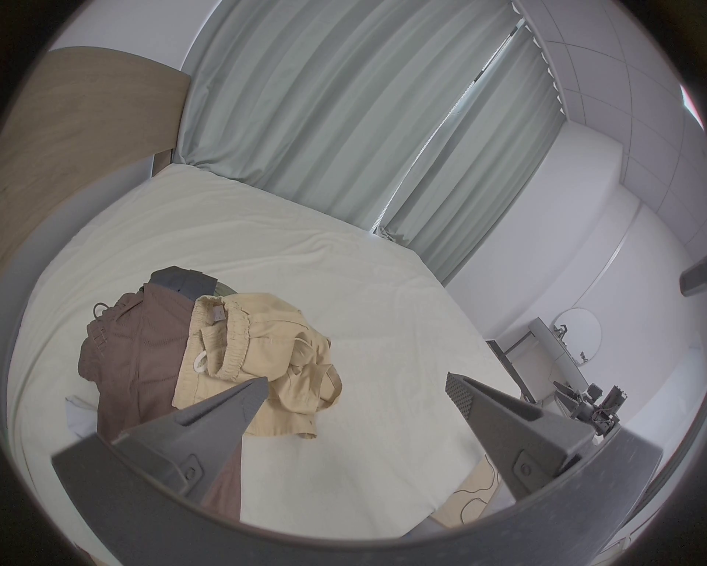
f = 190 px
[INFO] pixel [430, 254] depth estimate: 6.1 ft
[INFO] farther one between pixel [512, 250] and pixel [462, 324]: pixel [512, 250]
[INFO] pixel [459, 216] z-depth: 5.3 ft
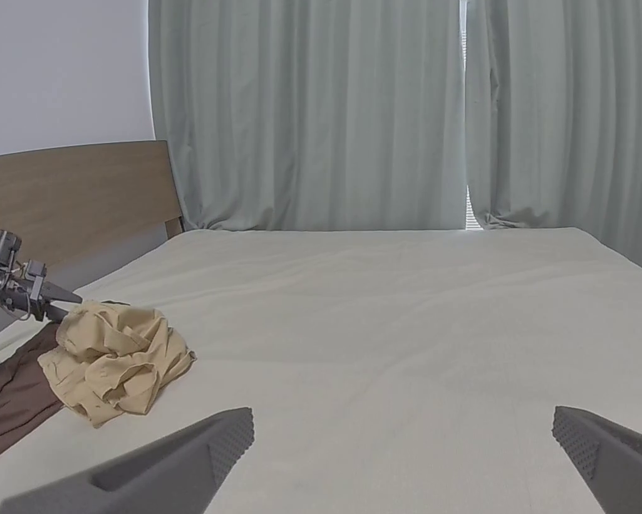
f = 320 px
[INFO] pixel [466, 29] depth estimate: 3.5 ft
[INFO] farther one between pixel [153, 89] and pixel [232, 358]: pixel [153, 89]
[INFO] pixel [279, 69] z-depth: 4.4 ft
